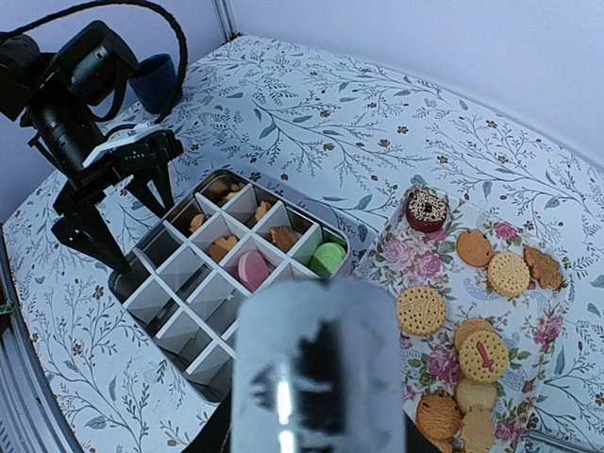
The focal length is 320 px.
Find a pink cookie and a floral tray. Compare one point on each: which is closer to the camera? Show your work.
Pink cookie: at (252, 268), depth ≈ 28.3 cm
Floral tray: at (406, 257), depth ≈ 31.2 cm
Comparison: 28.3 < 31.2
Closer: pink cookie
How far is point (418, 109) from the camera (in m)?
0.442
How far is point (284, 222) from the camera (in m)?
0.322
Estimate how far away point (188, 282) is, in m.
0.326
